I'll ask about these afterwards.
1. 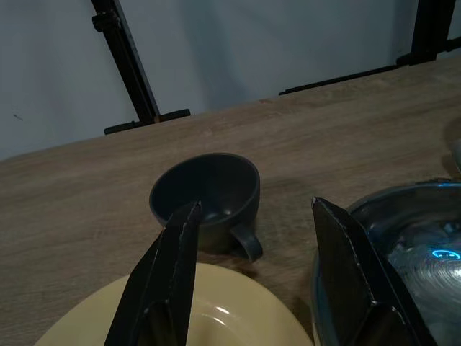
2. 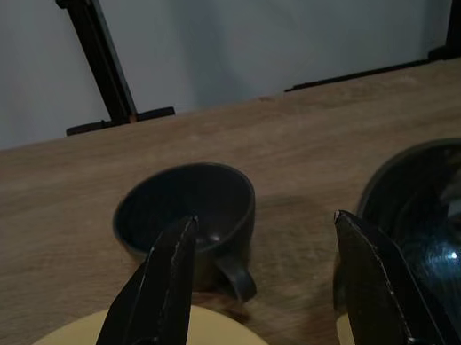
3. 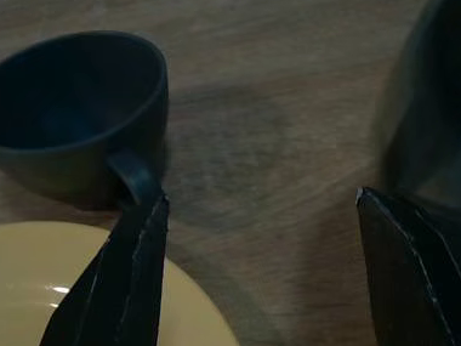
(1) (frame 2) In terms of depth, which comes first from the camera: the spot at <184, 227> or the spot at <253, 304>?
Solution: The spot at <184, 227> is nearer the lens.
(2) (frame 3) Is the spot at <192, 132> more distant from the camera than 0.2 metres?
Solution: Yes
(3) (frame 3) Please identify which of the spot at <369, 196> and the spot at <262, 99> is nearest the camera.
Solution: The nearer one is the spot at <369, 196>.
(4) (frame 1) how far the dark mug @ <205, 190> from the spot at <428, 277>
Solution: Close to 0.187 metres.
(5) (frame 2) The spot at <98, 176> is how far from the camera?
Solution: Maybe 0.396 metres.
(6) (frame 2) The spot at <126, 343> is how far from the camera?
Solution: About 0.062 metres from the camera.
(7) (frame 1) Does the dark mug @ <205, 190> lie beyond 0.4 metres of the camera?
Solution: No
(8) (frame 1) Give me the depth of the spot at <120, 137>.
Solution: 0.491 metres or so.
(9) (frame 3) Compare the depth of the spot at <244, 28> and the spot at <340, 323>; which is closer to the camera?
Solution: I'd say the spot at <340, 323>.
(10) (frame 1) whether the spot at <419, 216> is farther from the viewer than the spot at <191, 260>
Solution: Yes
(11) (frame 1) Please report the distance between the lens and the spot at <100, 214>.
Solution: Close to 0.328 metres.
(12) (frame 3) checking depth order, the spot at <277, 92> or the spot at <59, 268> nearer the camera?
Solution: The spot at <59, 268> is the nearer one.
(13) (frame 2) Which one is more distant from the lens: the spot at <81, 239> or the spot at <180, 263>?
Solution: My answer is the spot at <81, 239>.
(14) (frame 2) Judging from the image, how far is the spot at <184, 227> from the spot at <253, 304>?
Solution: Approximately 0.152 metres.
